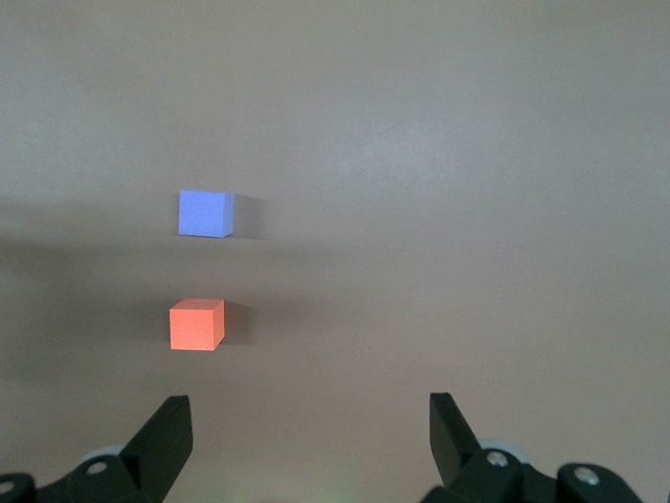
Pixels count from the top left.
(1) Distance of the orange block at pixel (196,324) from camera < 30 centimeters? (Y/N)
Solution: N
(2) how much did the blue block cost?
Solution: i can't tell its price from the photo.
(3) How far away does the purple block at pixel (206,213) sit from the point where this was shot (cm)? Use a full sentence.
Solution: The estimated depth of the purple block at pixel (206,213) from the camera is 54.7 centimeters.
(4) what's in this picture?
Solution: a blue block and an orange block sit on a plain grey surface, with two black gripper fingers poking in at the bottom.
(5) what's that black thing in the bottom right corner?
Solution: it looks like one of the gripper's fingers.
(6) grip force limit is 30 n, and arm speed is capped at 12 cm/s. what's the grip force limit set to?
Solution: 30 n
